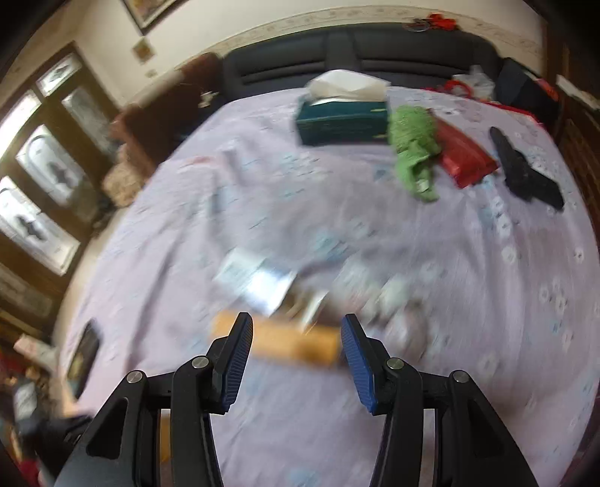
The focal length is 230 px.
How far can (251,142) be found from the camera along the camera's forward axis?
379mm

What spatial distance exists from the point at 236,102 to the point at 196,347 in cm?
63.5

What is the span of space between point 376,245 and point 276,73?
143.8 centimetres

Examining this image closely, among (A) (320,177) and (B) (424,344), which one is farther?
(A) (320,177)

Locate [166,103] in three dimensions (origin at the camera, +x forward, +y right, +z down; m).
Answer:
(1.092, -0.862, -1.031)

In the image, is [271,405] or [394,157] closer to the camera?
[271,405]

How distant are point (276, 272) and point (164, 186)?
0.376 meters

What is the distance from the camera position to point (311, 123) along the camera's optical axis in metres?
0.286

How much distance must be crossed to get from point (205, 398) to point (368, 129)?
1.085 feet

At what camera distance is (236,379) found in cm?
8.3

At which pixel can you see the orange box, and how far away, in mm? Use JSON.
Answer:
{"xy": [277, 343], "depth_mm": 152}

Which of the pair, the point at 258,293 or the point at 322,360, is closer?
the point at 322,360

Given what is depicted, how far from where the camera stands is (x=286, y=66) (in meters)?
1.026

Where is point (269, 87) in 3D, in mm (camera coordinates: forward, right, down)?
(1161, -166, -1089)

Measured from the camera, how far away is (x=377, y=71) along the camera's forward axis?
0.840m

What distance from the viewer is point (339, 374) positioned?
0.558 feet

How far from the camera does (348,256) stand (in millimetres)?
219

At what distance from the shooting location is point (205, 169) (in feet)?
1.237
